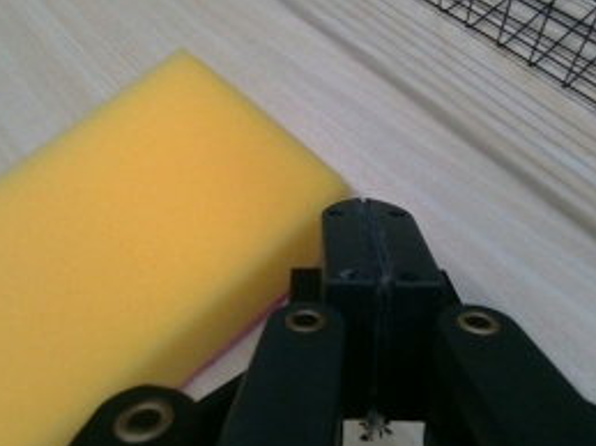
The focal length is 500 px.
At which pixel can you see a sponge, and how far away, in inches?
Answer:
<88, 272>, 4.5 in
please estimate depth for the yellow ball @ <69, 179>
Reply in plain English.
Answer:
There isn't a yellow ball in this view.
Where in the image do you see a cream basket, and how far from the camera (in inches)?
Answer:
This photo doesn't show any cream basket.
